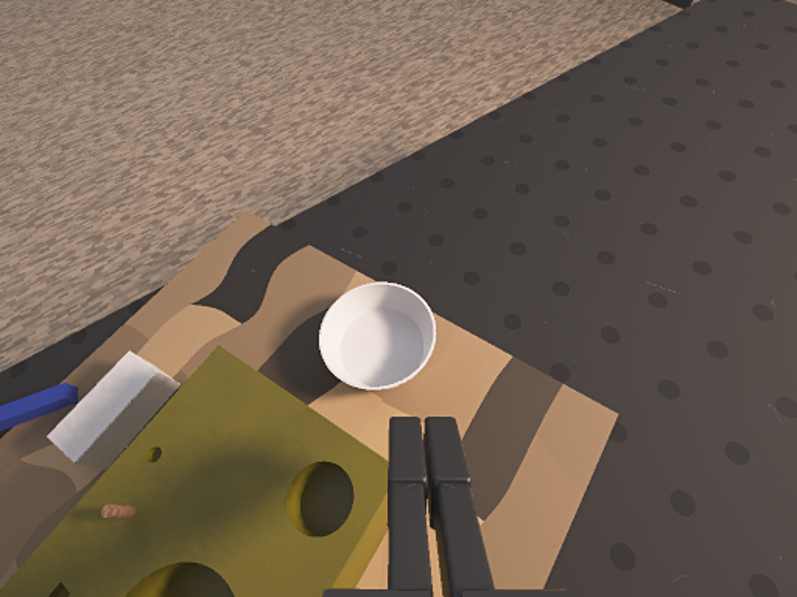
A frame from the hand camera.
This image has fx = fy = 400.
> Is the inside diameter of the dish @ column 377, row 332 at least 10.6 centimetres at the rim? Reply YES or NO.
NO
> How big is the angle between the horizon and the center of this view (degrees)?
59
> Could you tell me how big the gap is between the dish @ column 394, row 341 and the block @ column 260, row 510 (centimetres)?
2.3
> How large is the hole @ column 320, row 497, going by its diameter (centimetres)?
2.6
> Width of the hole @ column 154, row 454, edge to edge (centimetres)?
0.6
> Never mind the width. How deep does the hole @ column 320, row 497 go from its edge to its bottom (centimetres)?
1.7
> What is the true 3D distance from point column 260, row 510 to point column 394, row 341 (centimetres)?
12.4
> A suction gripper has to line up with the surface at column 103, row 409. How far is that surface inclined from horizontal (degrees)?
0
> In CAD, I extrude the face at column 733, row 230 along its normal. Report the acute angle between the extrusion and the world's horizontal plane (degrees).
90
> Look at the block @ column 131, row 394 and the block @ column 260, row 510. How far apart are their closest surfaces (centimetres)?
5.0
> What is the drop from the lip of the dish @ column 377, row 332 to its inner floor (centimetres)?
2.0
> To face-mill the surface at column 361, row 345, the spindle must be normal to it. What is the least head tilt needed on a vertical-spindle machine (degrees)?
0
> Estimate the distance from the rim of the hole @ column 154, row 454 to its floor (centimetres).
0.3
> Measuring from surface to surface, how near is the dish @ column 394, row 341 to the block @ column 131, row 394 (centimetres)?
9.6
